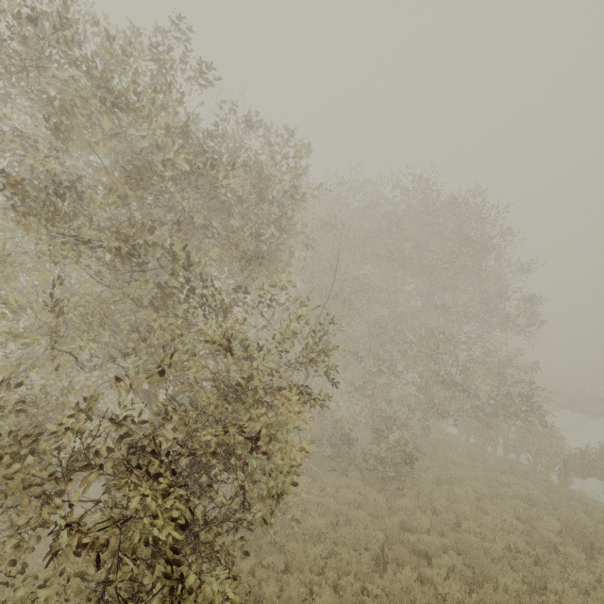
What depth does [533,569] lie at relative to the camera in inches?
341

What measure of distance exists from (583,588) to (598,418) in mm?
25122

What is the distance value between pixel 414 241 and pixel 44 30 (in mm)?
15125

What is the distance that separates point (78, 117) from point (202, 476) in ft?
18.0

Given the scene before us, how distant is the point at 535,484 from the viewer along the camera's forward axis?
13.1m

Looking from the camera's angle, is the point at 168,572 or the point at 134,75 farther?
the point at 134,75

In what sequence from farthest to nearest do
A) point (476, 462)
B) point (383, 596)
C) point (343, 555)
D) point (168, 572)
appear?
1. point (476, 462)
2. point (343, 555)
3. point (383, 596)
4. point (168, 572)

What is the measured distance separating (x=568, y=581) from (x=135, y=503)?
37.2 ft

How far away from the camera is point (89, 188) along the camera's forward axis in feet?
17.7

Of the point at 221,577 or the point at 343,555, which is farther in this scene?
the point at 343,555

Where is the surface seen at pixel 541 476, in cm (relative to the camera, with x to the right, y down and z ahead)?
(1177, 857, 1486)

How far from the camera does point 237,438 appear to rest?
426 centimetres

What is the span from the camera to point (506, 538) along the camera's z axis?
9.70 m

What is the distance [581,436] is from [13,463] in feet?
101

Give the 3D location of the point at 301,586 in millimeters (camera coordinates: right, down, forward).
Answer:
(-12, 7287, 7734)

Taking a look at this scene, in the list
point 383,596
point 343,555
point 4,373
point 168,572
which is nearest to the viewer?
point 168,572

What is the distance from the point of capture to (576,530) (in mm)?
10383

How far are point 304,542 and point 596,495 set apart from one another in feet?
45.3

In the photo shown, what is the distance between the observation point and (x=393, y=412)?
49.6 ft

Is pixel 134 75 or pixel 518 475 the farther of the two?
pixel 518 475

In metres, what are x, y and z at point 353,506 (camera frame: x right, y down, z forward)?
(1.95, 7.73, 11.42)

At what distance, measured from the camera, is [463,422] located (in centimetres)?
1934

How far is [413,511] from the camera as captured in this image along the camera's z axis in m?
10.9
